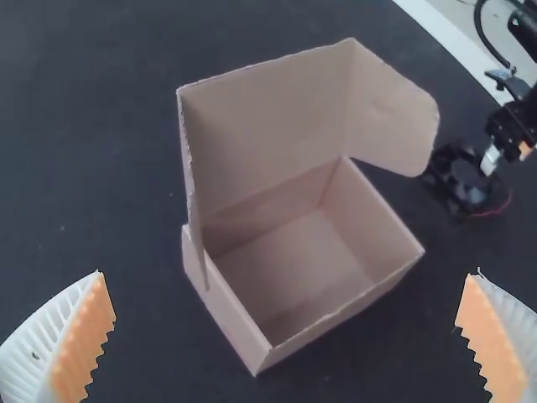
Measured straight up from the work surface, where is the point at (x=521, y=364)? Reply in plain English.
It's 13.3 inches up.

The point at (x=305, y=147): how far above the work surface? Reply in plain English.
Its height is 4.9 inches.

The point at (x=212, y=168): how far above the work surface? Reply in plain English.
It's 5.4 inches up.

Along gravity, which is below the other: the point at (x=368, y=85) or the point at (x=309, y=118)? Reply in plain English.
The point at (x=309, y=118) is lower.

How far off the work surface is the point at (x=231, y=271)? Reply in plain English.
Its height is 0.0 inches.

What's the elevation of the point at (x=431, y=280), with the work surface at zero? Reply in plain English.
Its height is 0.0 inches.

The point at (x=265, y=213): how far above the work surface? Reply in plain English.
Its height is 1.9 inches.

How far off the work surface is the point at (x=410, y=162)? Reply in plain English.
Its height is 5.3 inches.

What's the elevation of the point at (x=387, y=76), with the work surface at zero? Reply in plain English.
It's 7.9 inches up.

